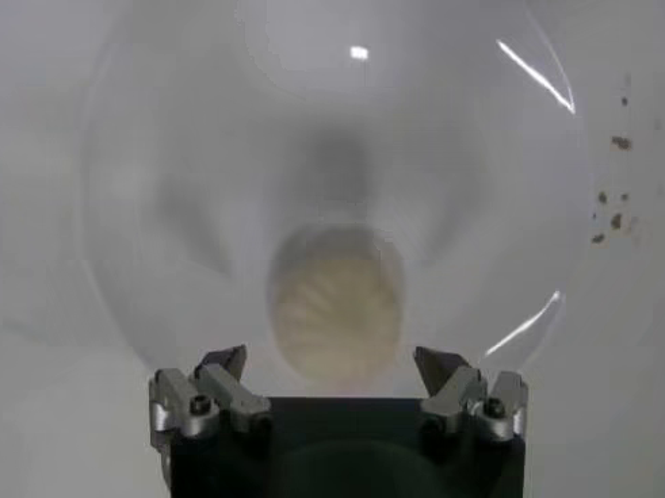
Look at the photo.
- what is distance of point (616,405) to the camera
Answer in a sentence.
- The distance between the lens and point (616,405) is 32.8 cm.
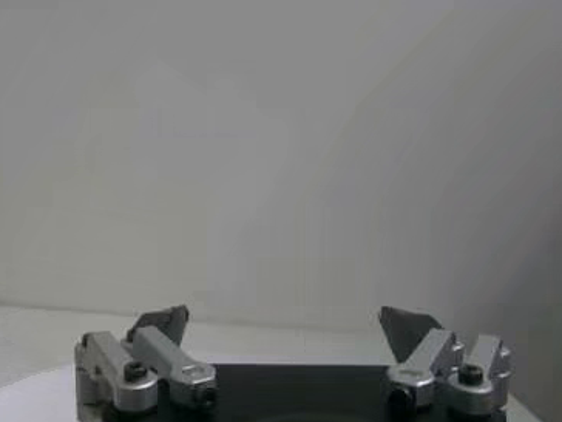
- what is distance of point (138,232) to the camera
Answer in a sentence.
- The distance between the lens and point (138,232) is 66.6 cm.
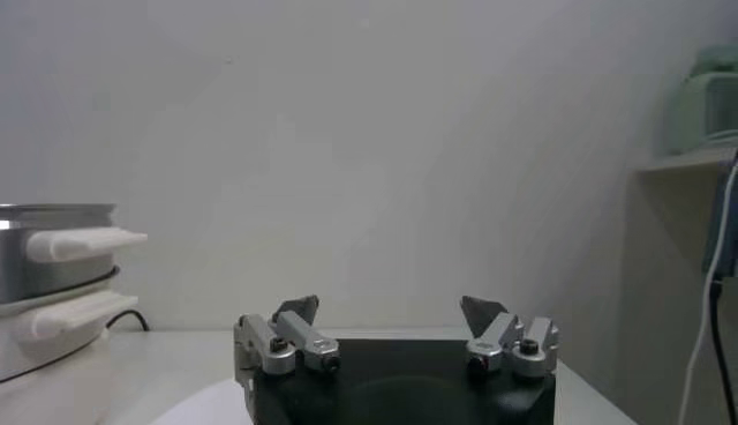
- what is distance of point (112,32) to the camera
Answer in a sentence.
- The distance between the lens and point (112,32) is 64.2 cm.
